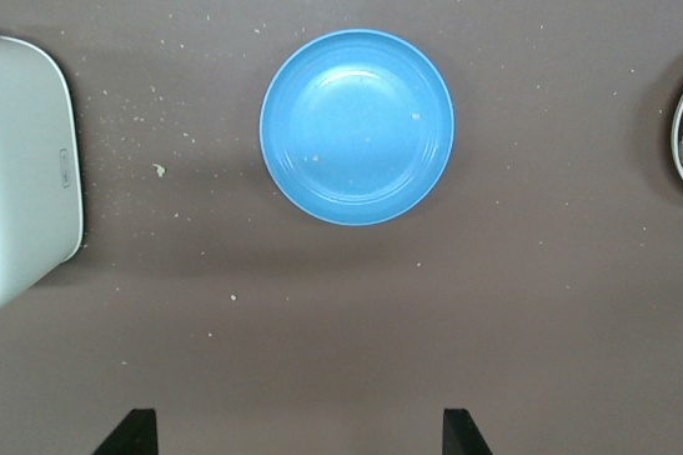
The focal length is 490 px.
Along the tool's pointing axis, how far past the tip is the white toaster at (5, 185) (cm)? About 22.2 cm
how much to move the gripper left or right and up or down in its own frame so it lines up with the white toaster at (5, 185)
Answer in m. Left 0.248 m, then up 0.082 m
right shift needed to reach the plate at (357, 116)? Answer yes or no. Yes
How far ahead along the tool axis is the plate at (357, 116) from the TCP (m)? About 0.356 m
